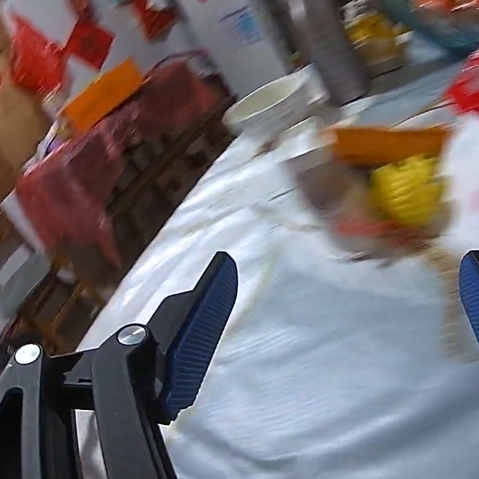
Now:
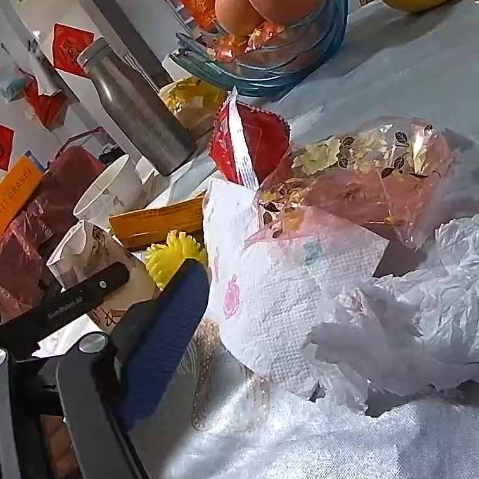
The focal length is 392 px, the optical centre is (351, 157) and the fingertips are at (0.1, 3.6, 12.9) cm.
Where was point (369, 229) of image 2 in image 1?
out of view
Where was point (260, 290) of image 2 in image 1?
out of view
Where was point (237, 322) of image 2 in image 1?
out of view
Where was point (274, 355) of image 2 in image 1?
out of view
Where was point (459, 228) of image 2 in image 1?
out of view
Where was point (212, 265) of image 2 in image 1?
[469, 195]
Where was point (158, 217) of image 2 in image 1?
[393, 139]
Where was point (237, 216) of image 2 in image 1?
out of view
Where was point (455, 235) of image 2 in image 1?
out of view
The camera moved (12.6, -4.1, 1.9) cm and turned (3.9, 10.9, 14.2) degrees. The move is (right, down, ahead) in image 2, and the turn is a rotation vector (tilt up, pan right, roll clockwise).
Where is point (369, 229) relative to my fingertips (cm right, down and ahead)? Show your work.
Same point in image 1: out of view, so can't triangulate
Depth by eye ~ 18.6 cm
Right of the camera = (x - centre x) * depth / focal length = (369 - 351) * 18.6 / 392 = 0.9 cm
Down from the camera = (y - centre y) * depth / focal length = (229 - 157) * 18.6 / 392 = 3.4 cm
From the fingertips = (right, down, depth) - fingertips = (0.9, 3.4, 18.6) - (0.1, 3.6, 12.9) = (0.8, -0.2, 5.7) cm
Between the fingers? no
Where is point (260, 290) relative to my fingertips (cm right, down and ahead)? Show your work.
Same point in image 1: out of view, so can't triangulate
Depth by eye ~ 17.8 cm
Right of the camera ~ -4.4 cm
Down from the camera ~ 6.4 cm
From the fingertips = (right, down, depth) - fingertips = (-4.4, 6.4, 17.8) - (0.1, 3.6, 12.9) = (-4.5, 2.8, 4.9) cm
Between the fingers? no
